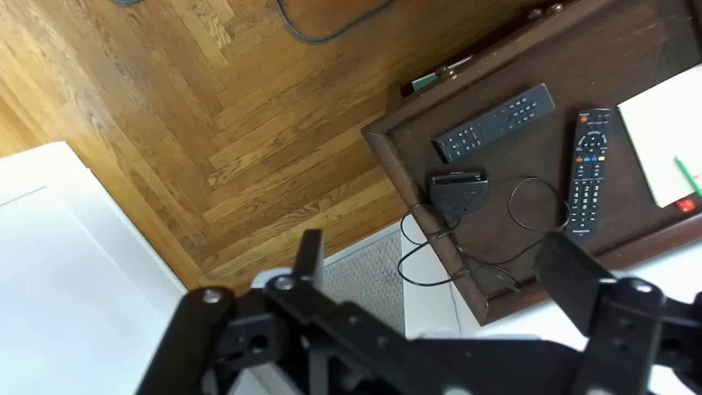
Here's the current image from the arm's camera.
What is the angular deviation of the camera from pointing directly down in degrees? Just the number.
23

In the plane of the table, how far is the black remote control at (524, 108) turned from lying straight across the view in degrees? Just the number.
33

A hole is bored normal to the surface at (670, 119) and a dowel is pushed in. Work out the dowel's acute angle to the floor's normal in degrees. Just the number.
1

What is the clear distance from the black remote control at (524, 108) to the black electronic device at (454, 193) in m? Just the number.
0.02

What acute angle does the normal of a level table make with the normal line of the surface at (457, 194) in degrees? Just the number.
1

